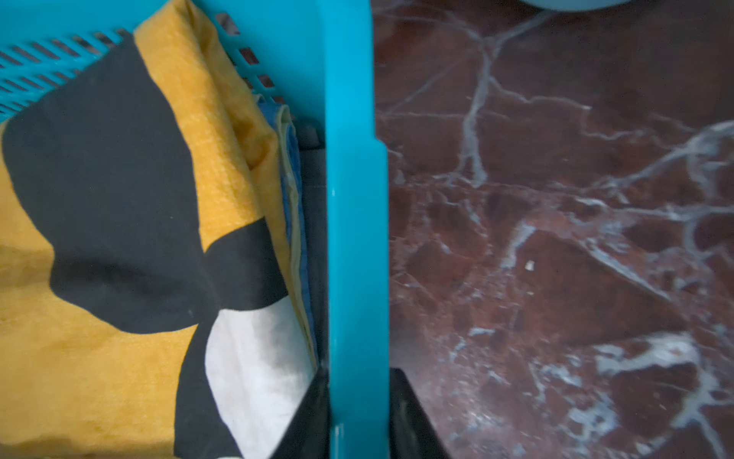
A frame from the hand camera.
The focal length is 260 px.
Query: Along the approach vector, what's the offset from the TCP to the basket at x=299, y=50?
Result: Close to 6.5 cm.
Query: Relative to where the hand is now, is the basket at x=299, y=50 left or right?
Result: Going by the photo, left.
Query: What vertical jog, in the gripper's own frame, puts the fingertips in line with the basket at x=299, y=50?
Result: The basket at x=299, y=50 is 10.3 cm up.
